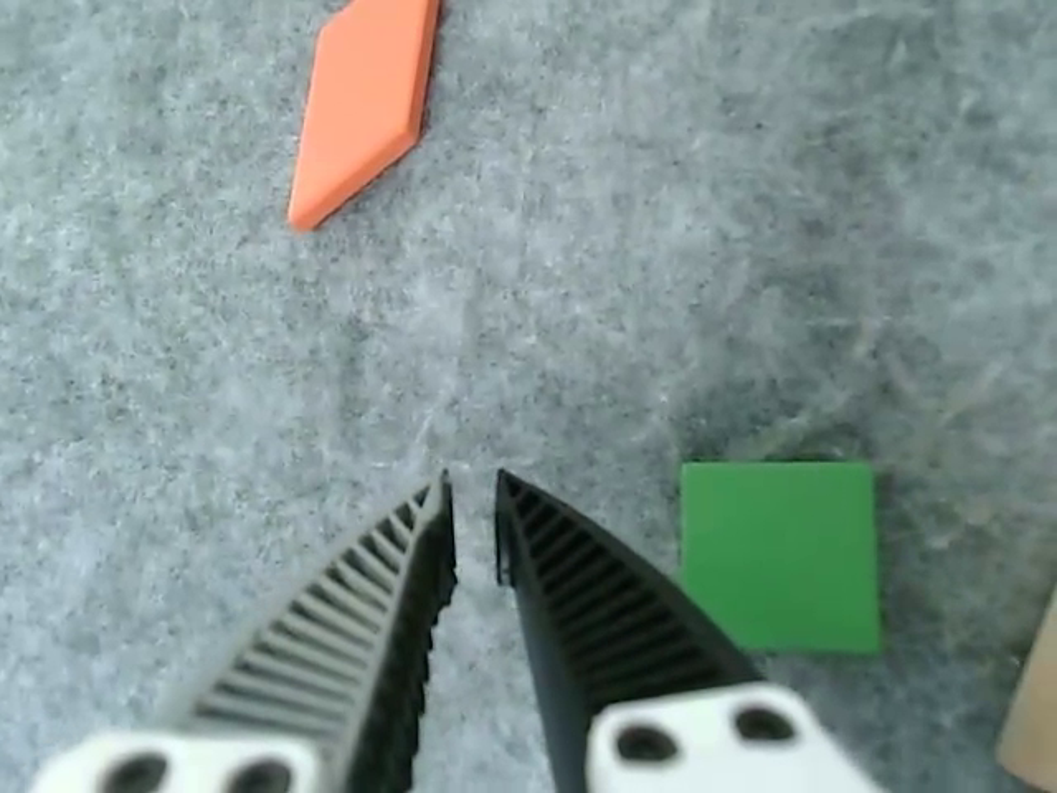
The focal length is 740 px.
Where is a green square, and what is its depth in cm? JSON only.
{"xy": [782, 554], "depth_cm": 13.8}
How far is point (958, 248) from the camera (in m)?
0.15
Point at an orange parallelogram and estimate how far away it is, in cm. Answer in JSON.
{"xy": [362, 98], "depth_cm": 16.6}
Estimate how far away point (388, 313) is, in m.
0.17
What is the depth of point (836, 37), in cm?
15.8
